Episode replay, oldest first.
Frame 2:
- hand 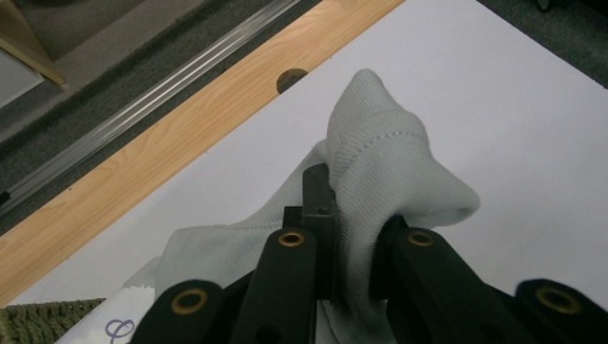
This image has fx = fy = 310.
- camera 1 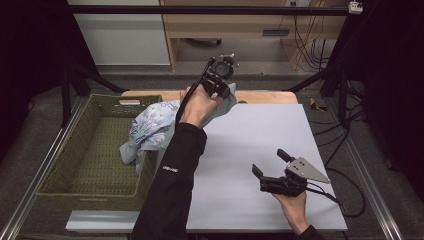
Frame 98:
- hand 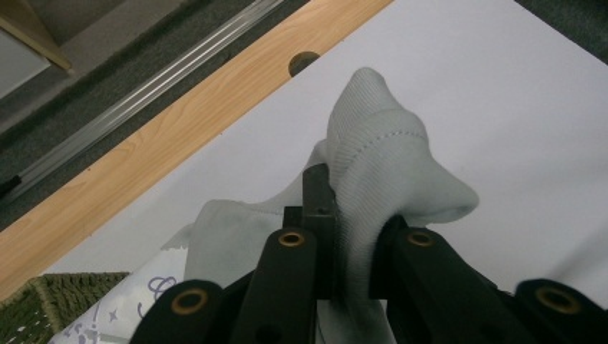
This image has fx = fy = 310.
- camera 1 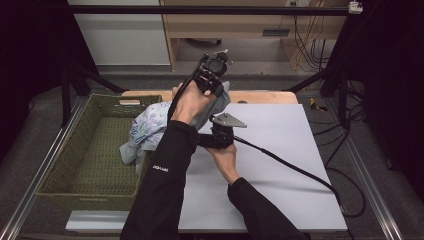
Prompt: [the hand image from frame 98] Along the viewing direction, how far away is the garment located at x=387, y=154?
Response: Around 83 mm.

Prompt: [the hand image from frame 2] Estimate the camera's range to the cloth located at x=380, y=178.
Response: About 82 mm.

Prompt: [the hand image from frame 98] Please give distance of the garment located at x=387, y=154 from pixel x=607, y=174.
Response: My estimate is 392 mm.

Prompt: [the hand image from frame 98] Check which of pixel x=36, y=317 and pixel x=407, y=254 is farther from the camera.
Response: That's pixel x=36, y=317.

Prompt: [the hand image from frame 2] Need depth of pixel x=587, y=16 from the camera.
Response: It's roughly 1227 mm from the lens.

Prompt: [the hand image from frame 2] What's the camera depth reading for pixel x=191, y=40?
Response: Maybe 1309 mm.

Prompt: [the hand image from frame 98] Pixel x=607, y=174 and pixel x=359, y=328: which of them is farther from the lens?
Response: That's pixel x=607, y=174.

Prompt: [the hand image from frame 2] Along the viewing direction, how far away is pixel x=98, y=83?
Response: Somewhere near 1254 mm.

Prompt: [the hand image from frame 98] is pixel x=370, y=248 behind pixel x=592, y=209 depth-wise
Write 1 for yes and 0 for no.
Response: 0

